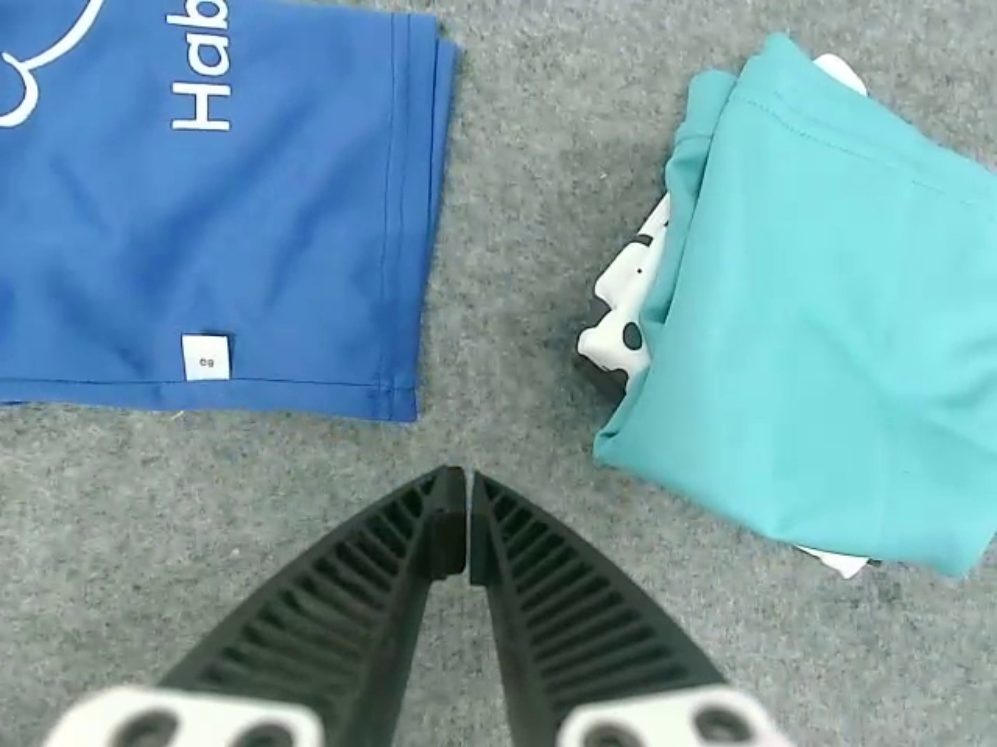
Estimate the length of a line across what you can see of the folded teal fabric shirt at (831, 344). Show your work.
Physical span: about 16.1 cm
Endpoints: (781, 540), (892, 114)
Span in the image = sqrt((892 - 781)^2 + (540 - 114)^2) = 440 px
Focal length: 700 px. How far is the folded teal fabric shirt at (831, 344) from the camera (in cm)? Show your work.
Depth = focal length * physical span / span in the image = 700 * 16.1 / 440 = 25.6 cm
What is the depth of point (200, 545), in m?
0.245
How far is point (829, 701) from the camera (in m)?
0.305
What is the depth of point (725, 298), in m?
0.244
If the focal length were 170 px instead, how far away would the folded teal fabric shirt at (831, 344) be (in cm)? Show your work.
Depth = focal length * physical span / span in the image = 170 * 16.1 / 440 = 6.2 cm
